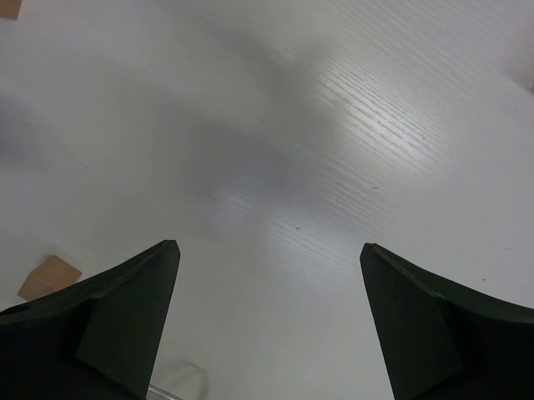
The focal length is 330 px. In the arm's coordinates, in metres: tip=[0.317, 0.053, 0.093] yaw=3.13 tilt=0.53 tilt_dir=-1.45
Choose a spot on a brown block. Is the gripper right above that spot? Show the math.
Brown block: at (54, 275)
Where the gripper would land: (279, 186)
Error right in the image ≈ -0.191 m
Error up in the image ≈ -0.078 m
Image right, in the arm's axes = (cos(yaw), sin(yaw)) = (cos(3.13), sin(3.13)) = (-1.000, 0.012)
Image up, in the arm's axes = (-sin(yaw), cos(yaw)) = (-0.012, -1.000)
Move = error right × image right + error up × image up = -0.191 × (-1.000, 0.012) + (-0.078) × (-0.012, -1.000) = (0.192, 0.076) m
Target = tip + move = (0.317, 0.053) + (0.192, 0.076) = (0.509, 0.129) m
Distance to move = √(0.192² + 0.076²) = 0.206 m
Lined up (within 0.02 m)? 0.206 ≥ 0.02, so no
